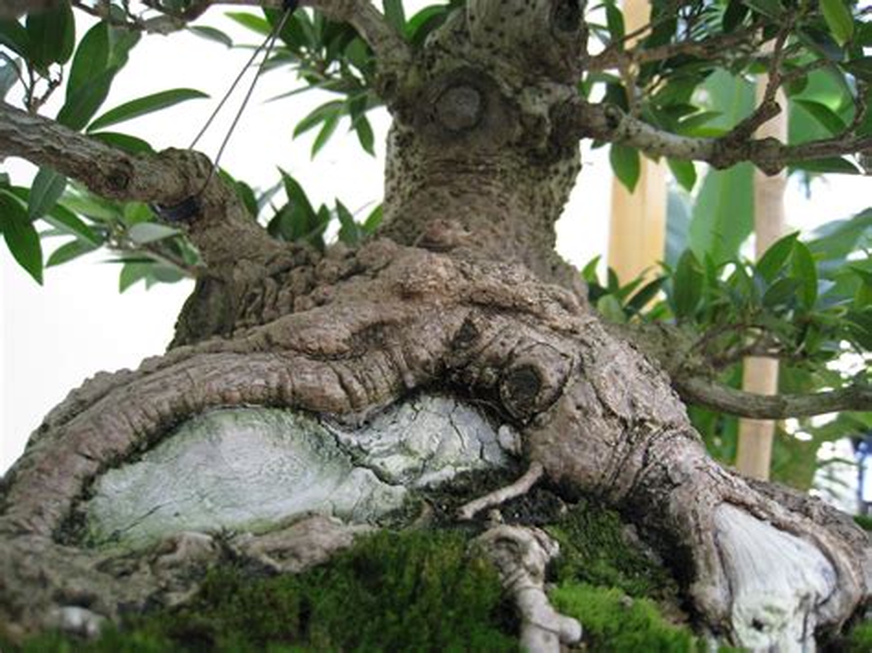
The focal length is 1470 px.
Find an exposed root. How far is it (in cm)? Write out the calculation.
Location: (503, 493)
Endpoints: (458, 515), (543, 469)
Apparent span = sqrt((543 - 458)^2 + (515 - 469)^2) = 97 px
Physical span: about 3.5 cm
Distance = focal length * physical span / apparent span = 1470 * 3.5 / 97 = 53.0 cm
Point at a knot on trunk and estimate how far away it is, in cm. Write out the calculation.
Location: (534, 381)
Endpoints: (510, 412), (558, 350)
Apparent span = sqrt((558 - 510)^2 + (412 - 350)^2) = 78 px
Physical span: about 3.0 cm
Distance = focal length * physical span / apparent span = 1470 * 3.0 / 78 = 56.5 cm
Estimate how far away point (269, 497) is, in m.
0.508
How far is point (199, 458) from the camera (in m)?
0.520
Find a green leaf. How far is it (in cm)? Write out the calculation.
Location: (146, 107)
Endpoints: (89, 126), (201, 91)
Apparent span = sqrt((201 - 89)^2 + (126 - 91)^2) = 117 px
Physical span: about 5.0 cm
Distance = focal length * physical span / apparent span = 1470 * 5.0 / 117 = 62.8 cm
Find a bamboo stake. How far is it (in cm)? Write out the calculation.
Location: (762, 366)
Endpoints: (755, 477), (766, 80)
Apparent span = sqrt((766 - 755)^2 + (477 - 80)^2) = 397 px
Physical span: about 25.9 cm
Distance = focal length * physical span / apparent span = 1470 * 25.9 / 397 = 95.9 cm
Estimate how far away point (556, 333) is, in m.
0.584
